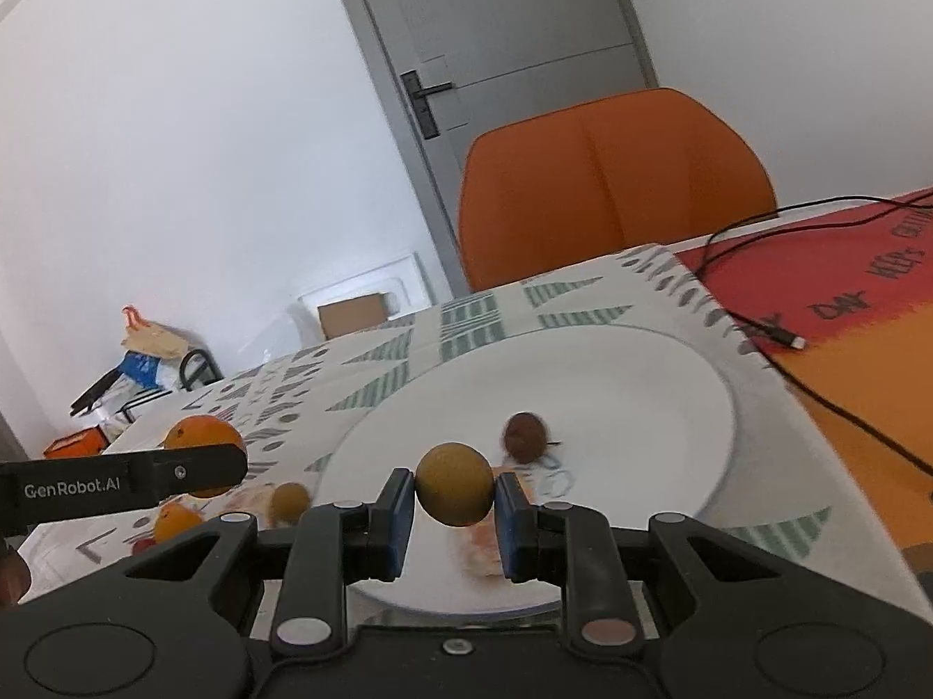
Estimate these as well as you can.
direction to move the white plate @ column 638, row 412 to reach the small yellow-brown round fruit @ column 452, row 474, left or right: left
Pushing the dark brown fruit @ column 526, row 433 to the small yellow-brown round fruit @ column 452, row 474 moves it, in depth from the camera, closer
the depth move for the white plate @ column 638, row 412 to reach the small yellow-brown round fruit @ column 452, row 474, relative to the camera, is closer
